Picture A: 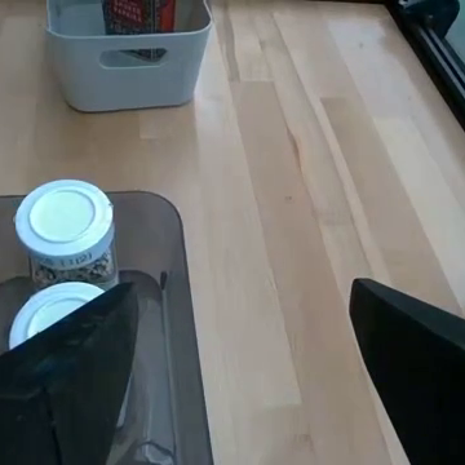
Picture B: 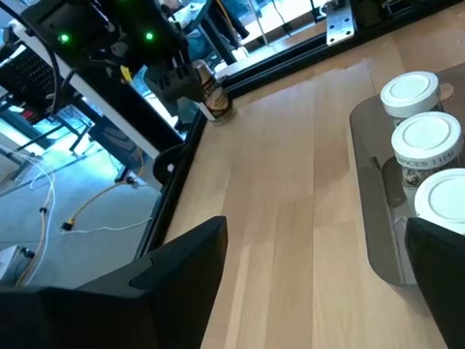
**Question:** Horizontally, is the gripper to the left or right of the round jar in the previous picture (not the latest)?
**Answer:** right

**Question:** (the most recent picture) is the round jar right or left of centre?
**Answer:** right

